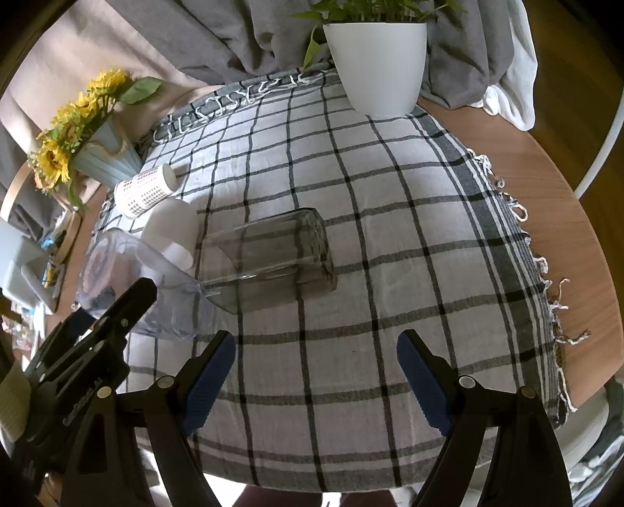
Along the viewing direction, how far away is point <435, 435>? 134 mm
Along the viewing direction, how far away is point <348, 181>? 251 mm
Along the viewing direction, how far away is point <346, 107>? 322 mm
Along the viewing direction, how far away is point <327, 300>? 201 mm
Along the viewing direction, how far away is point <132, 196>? 278 mm
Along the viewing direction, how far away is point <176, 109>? 403 mm
